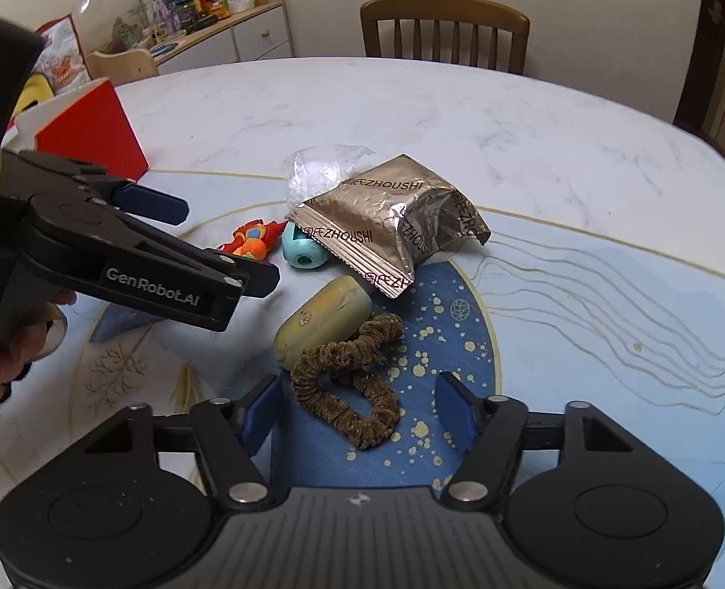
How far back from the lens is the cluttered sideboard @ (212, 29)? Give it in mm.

702 mm

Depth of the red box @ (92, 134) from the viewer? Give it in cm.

24.0 cm

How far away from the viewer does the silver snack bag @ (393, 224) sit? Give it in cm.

17.7 cm

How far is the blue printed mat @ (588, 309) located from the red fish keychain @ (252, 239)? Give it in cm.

19.8 cm

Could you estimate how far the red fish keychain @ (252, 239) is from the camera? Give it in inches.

8.4 in

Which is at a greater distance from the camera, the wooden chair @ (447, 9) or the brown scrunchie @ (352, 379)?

The wooden chair

